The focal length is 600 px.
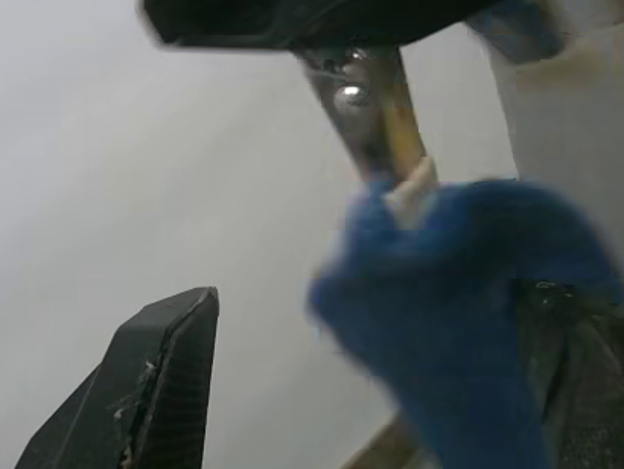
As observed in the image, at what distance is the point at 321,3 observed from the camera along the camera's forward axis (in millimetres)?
73

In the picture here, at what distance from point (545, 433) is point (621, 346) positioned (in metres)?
0.023

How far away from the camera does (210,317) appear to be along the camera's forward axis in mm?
93

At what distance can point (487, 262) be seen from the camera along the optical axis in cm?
11.6

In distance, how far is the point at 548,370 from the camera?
0.280ft

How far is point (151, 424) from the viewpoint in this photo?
0.066 metres

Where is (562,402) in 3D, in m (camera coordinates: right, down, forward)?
(0.035, 0.024, 0.082)

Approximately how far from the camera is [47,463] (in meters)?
0.061

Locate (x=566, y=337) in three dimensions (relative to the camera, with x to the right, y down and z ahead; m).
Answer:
(0.035, 0.014, 0.081)

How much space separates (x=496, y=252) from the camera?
0.116m

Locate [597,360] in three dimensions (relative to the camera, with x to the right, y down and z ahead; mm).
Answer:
(35, 16, 73)

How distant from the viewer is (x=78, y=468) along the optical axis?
0.060m

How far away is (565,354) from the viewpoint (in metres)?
0.081
